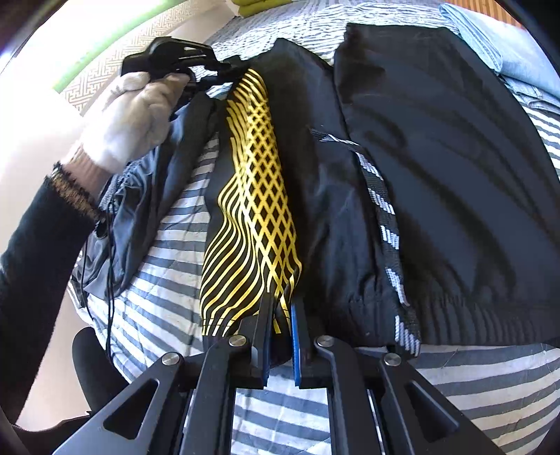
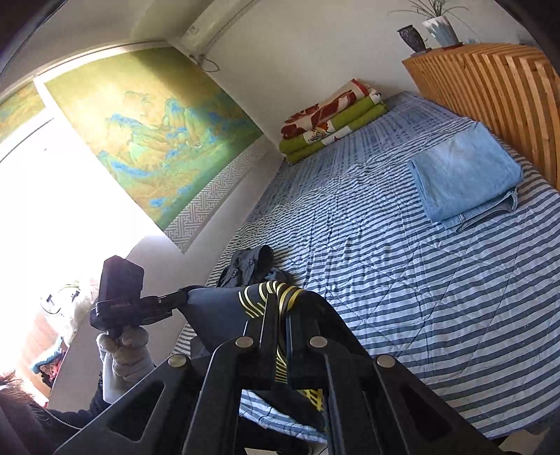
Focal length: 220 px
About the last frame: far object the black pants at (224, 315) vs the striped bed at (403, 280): The striped bed
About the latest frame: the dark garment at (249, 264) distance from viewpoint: 713 mm
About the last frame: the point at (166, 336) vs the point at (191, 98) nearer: The point at (166, 336)
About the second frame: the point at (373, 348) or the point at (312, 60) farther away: The point at (312, 60)
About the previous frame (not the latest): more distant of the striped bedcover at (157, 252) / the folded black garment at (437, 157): The striped bedcover
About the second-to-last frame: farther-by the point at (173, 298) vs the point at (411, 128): 43 mm
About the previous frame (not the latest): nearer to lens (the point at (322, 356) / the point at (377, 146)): The point at (322, 356)
